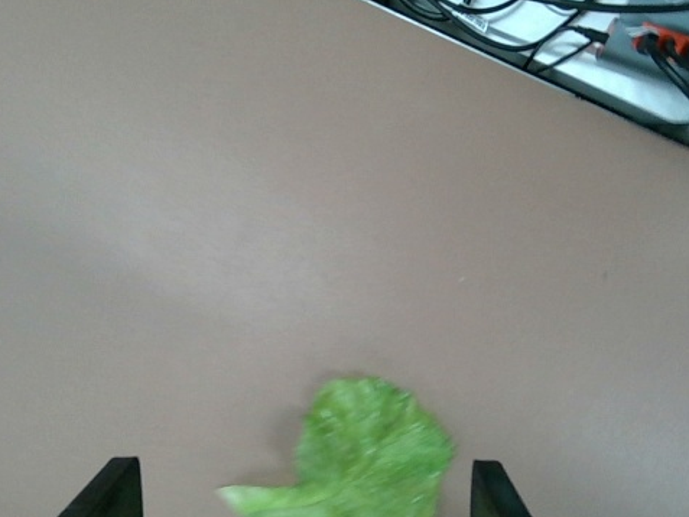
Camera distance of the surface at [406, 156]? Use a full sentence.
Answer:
The distance from the camera to the surface at [406, 156] is 17.4 in.
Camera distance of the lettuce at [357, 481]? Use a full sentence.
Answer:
The distance from the camera to the lettuce at [357, 481] is 15.8 in.
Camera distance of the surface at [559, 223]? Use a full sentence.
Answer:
The distance from the camera to the surface at [559, 223] is 16.9 in.
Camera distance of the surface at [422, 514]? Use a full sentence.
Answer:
The distance from the camera to the surface at [422, 514] is 15.7 in.
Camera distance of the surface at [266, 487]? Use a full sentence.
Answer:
The distance from the camera to the surface at [266, 487] is 16.1 in.
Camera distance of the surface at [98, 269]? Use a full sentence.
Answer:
The distance from the camera to the surface at [98, 269] is 17.4 in.
